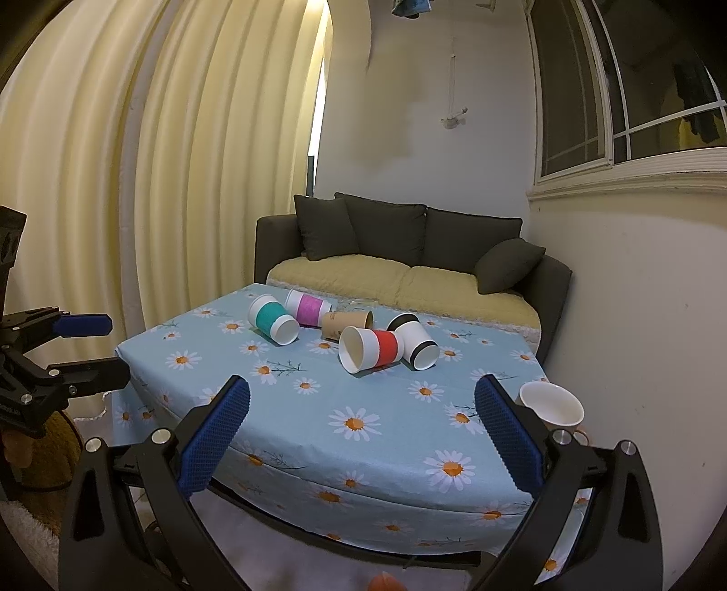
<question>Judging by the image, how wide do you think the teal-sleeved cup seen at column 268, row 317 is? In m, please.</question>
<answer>0.061 metres</answer>
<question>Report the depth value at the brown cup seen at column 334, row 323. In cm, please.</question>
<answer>51.7 centimetres</answer>
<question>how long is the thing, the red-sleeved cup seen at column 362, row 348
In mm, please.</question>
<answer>106 millimetres</answer>
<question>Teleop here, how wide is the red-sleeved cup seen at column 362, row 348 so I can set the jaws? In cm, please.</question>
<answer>6.0 centimetres</answer>
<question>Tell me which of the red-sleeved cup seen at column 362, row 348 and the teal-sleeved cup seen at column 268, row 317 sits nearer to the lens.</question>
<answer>the red-sleeved cup</answer>
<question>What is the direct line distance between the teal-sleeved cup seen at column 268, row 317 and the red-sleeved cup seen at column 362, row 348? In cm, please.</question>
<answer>18.8 centimetres</answer>
